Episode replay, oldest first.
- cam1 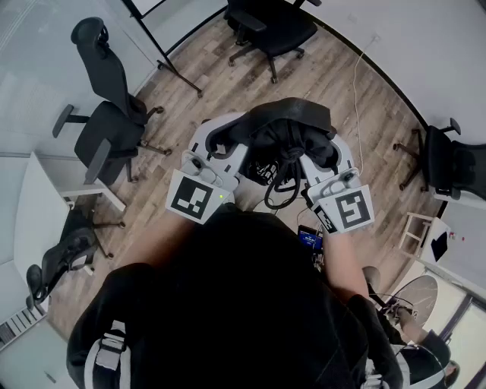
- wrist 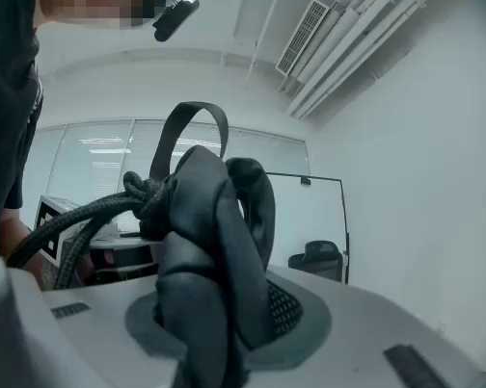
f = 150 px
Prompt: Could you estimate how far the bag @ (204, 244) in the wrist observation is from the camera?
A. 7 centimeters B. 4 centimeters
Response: A

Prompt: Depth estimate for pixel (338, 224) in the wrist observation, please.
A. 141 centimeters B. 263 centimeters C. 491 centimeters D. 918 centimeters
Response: A

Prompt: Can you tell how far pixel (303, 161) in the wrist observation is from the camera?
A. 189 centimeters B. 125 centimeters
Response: A

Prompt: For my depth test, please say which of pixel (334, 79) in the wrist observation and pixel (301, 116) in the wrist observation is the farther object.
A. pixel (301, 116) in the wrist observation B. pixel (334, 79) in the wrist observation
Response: A

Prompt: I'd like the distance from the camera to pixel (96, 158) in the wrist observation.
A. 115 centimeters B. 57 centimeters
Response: A

